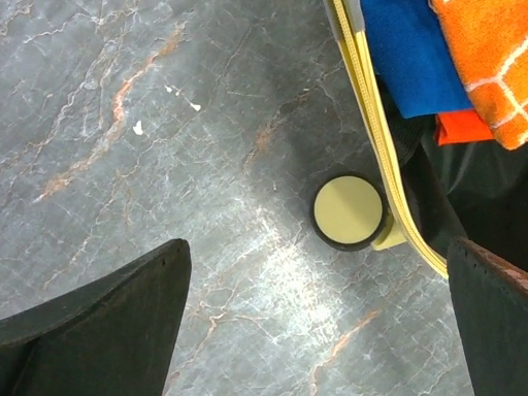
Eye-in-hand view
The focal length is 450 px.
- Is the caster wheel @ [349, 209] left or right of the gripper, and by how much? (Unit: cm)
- 2.1 cm right.
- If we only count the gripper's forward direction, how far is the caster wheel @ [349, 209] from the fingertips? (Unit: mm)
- 104 mm.
